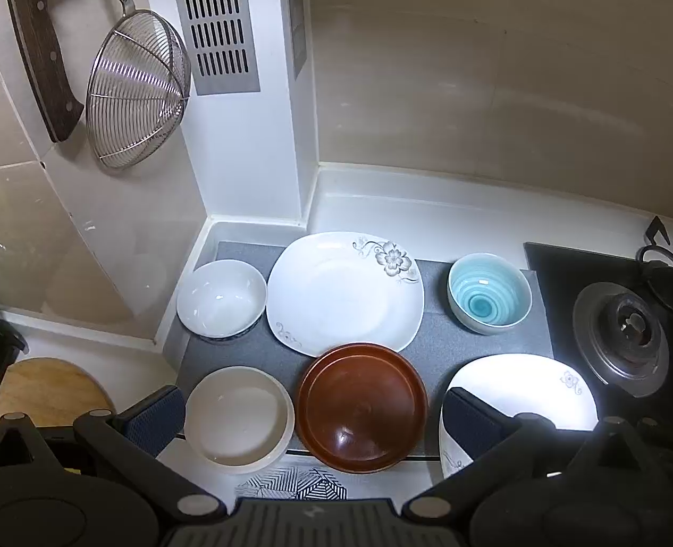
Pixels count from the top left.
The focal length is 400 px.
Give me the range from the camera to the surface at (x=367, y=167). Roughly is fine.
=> 71 centimeters
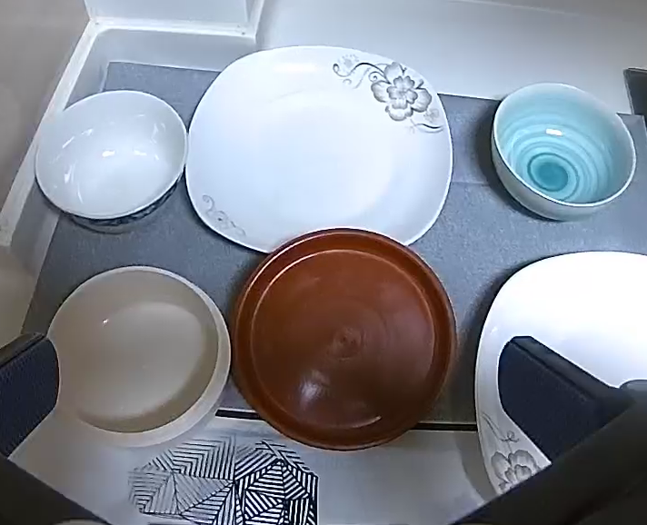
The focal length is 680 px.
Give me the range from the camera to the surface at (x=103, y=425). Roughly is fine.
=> 46 centimeters
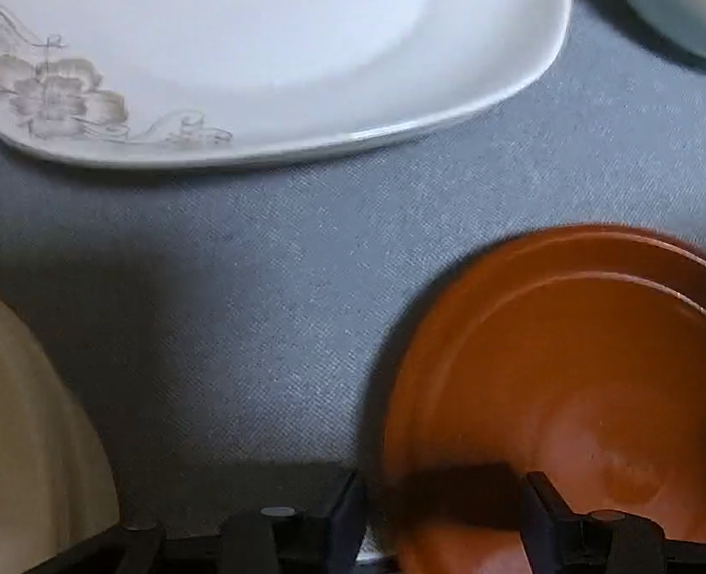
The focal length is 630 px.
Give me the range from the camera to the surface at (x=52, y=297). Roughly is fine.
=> 21 centimeters
